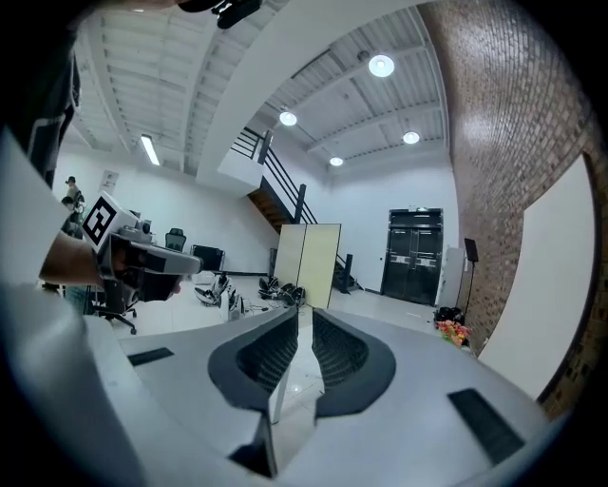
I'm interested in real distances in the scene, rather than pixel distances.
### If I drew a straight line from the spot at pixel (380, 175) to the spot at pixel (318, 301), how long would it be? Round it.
5.7 m

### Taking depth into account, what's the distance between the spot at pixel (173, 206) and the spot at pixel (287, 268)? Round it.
3.5 m

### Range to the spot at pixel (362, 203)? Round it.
5.9 m

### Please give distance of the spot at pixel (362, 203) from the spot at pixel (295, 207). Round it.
3.2 m

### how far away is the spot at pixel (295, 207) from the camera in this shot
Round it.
4.5 m

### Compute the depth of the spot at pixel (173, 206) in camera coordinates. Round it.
3.0 m

